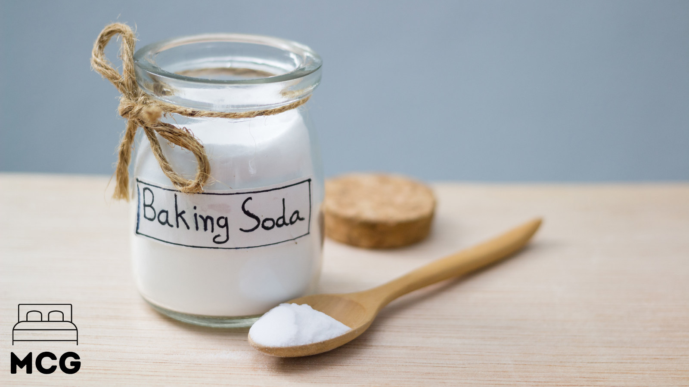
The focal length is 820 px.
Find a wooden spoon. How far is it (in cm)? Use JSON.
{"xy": [399, 286], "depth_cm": 26.2}
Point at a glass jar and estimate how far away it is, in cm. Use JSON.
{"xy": [241, 188], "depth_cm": 22.3}
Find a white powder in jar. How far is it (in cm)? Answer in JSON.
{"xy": [233, 266], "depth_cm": 22.9}
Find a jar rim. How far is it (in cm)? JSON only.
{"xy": [282, 44], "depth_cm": 25.1}
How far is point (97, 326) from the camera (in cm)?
24.2
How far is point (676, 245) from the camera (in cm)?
31.5
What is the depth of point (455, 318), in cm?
25.8
